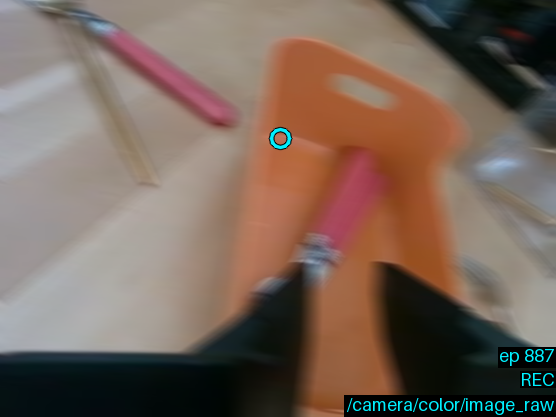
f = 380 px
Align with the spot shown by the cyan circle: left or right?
left
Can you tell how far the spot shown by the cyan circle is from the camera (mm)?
279 mm
